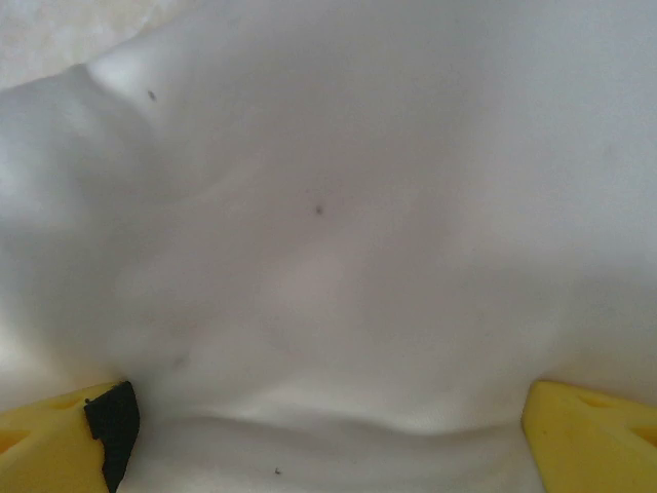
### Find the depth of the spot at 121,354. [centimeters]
11

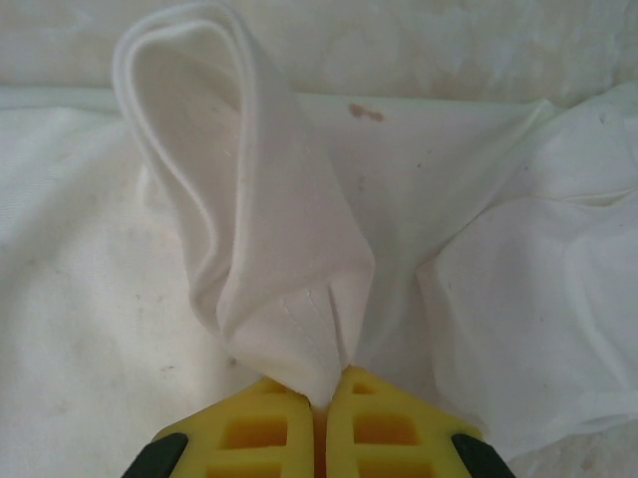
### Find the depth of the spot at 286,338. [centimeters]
8

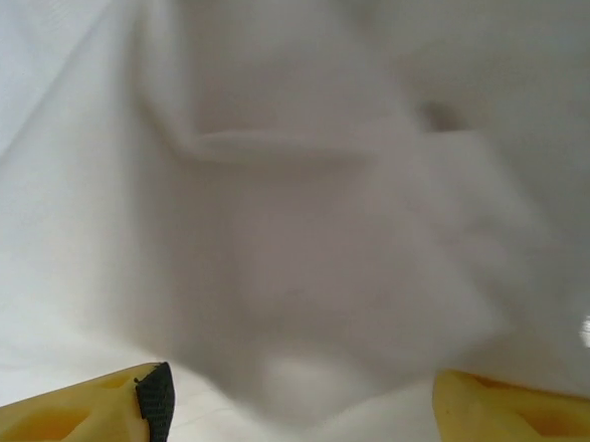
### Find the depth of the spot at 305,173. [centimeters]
10

